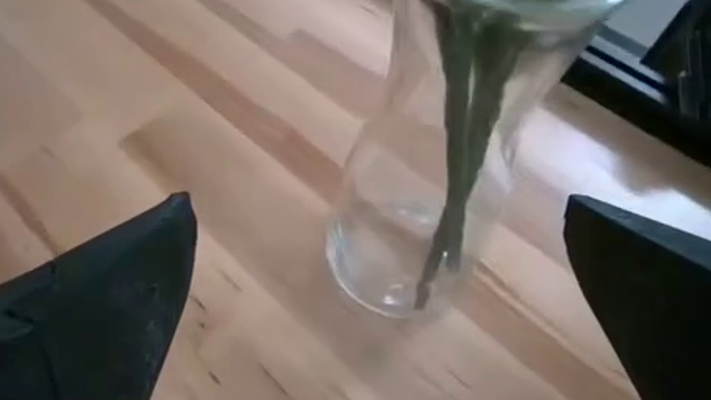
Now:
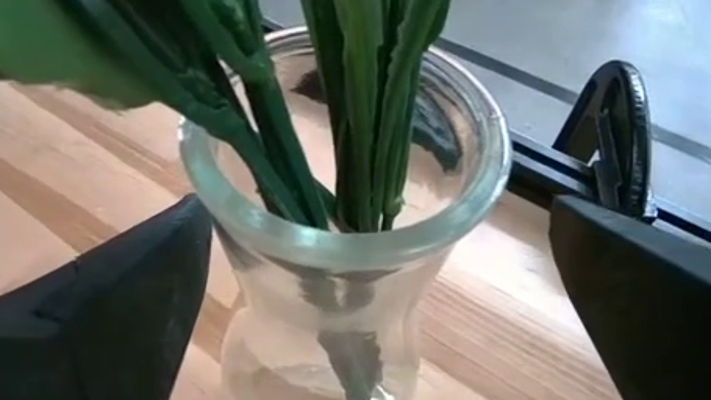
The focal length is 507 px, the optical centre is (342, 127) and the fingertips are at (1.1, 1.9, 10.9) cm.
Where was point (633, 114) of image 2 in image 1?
out of view
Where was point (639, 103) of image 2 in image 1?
out of view
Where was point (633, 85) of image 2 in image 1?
out of view
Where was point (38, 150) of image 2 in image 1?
[170, 17]
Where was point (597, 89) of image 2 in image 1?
[692, 12]
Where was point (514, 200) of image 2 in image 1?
[595, 106]
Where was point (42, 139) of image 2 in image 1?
[173, 9]
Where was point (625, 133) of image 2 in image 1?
out of view
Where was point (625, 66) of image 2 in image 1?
out of view
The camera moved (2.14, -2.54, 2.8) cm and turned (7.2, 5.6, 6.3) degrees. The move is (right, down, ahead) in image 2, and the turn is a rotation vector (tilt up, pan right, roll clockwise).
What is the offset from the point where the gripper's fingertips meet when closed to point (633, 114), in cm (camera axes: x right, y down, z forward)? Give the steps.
Match in image 1: out of view, so can't triangulate
Depth: about 22.9 cm
Right of the camera: about 13.3 cm
Down from the camera: about -0.6 cm
From the fingertips = (right, down, depth) - fingertips = (13.3, -0.6, 22.9) - (1.1, 1.9, 10.9) = (12.2, -2.5, 12.0) cm
Between the fingers? no
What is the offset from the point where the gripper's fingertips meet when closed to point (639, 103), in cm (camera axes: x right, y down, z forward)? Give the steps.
Match in image 1: out of view, so can't triangulate
Depth: about 23.1 cm
Right of the camera: about 13.7 cm
Down from the camera: about -1.1 cm
From the fingertips = (right, down, depth) - fingertips = (13.7, -1.1, 23.1) - (1.1, 1.9, 10.9) = (12.6, -3.0, 12.2) cm
Between the fingers? no
